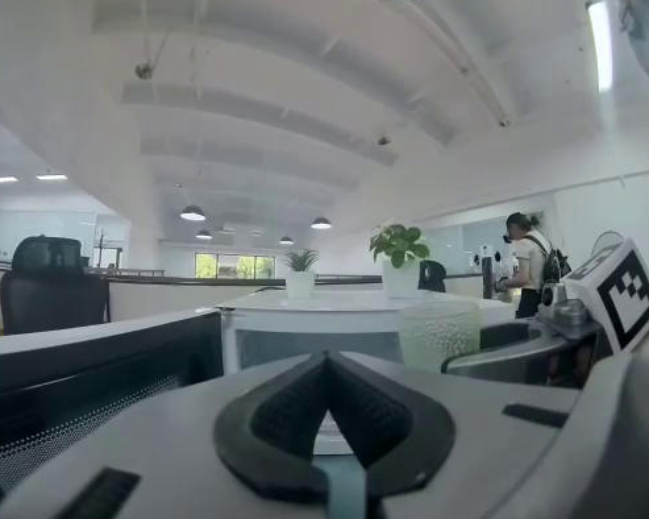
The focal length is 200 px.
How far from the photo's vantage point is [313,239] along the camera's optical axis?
21.910 ft

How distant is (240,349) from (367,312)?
182 millimetres

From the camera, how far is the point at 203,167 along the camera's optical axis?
3.816 metres

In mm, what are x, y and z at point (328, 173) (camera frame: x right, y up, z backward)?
(99, 2099, -4565)

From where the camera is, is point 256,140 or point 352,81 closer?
point 352,81

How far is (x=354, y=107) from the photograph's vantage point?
8.809 feet

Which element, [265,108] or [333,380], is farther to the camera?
[265,108]

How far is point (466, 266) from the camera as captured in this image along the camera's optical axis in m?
4.083

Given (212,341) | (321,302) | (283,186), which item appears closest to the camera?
(212,341)

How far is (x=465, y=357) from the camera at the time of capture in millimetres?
122

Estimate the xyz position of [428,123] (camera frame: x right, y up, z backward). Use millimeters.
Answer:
(1787, 2307, -2733)

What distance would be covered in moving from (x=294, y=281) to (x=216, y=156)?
450.1 cm

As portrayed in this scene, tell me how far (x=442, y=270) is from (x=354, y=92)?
2.759 meters

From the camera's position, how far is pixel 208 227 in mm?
5656

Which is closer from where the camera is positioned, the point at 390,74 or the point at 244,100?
the point at 390,74

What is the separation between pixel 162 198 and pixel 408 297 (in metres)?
6.251

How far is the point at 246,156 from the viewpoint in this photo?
3755 mm

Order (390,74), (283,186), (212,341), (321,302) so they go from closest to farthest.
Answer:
(212,341) < (321,302) < (390,74) < (283,186)

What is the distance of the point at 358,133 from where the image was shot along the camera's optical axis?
10.911ft

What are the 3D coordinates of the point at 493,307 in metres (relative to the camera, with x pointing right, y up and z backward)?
(0.232, -0.069, -0.224)

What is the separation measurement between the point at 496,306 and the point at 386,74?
3.121 metres

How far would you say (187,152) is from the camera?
331.6 cm

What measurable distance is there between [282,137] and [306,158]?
78.1 centimetres
